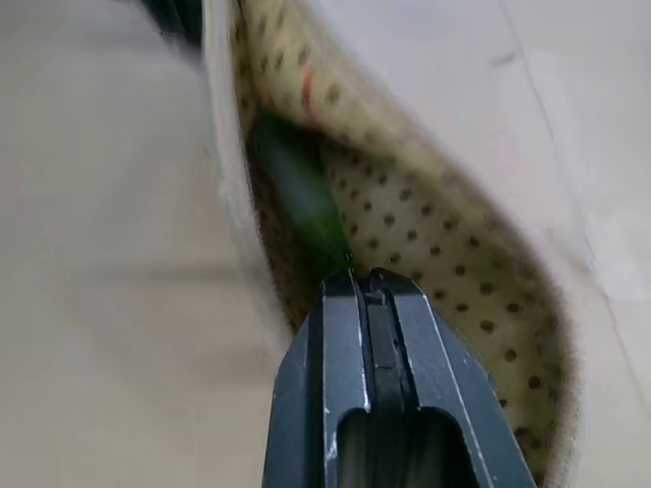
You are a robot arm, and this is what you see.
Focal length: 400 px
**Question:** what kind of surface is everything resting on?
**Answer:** it's a pale, plain surface with a few thin lines on it.

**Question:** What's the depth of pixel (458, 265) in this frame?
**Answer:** Somewhere near 101mm.

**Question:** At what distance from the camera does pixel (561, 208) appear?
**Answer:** About 236mm.

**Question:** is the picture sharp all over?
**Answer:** no, much of it is blurry, including the background.

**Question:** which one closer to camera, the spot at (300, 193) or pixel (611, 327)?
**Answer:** The spot at (300, 193) sits closer.

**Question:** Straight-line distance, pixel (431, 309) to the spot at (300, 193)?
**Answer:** approx 58mm

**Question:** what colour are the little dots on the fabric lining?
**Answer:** the dots are dark brown.

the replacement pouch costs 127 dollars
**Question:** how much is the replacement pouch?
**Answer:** it costs 127 dollars.

